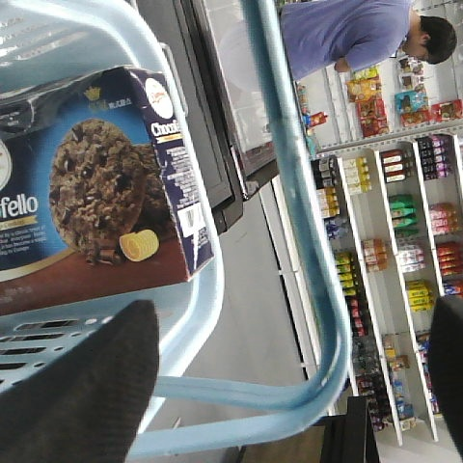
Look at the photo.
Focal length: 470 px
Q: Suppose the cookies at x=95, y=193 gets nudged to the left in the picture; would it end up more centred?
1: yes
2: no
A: 2
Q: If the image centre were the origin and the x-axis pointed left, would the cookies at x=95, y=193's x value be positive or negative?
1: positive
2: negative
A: 1
